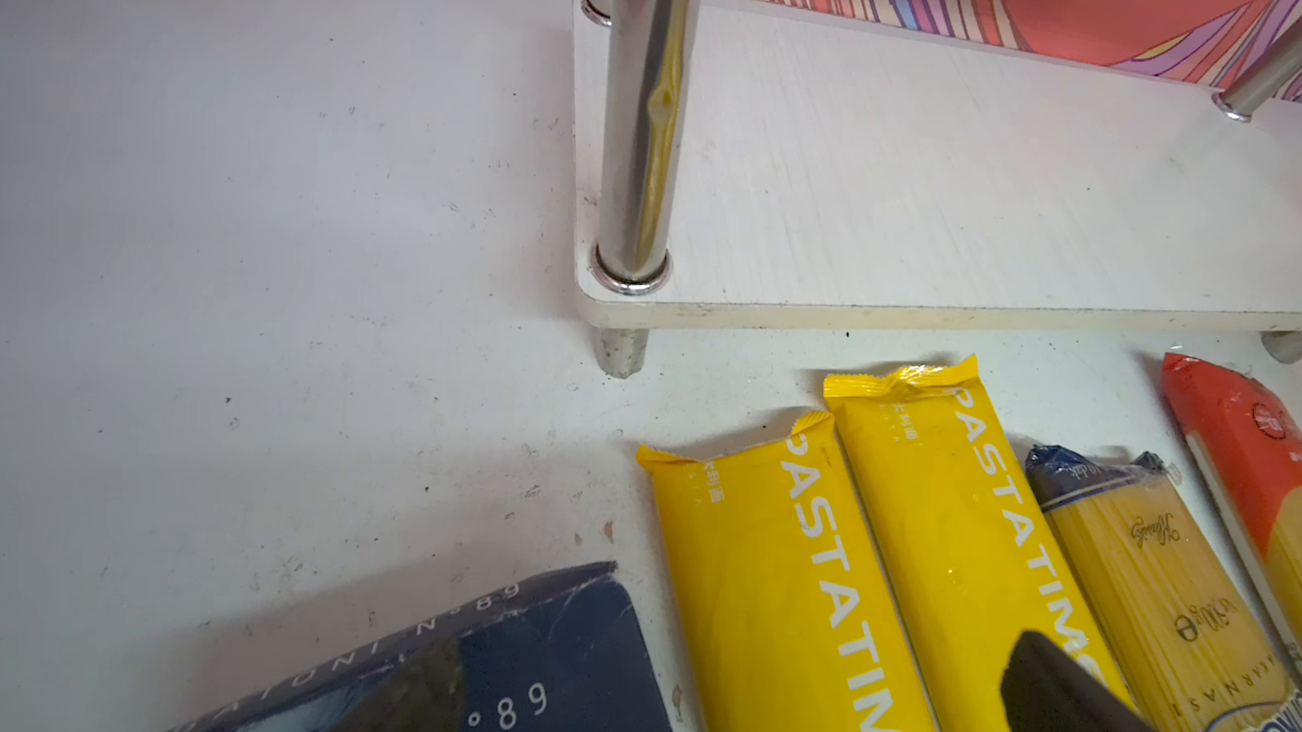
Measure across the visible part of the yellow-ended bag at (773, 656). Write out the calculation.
Physical size ≈ 7.9 cm
Endpoints: (695, 676), (900, 626)
Size in pixels = √((900 − 695)² + (676 − 626)²) = 211 px
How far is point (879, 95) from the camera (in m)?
0.312
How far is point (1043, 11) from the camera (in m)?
0.548
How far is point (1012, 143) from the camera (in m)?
0.319
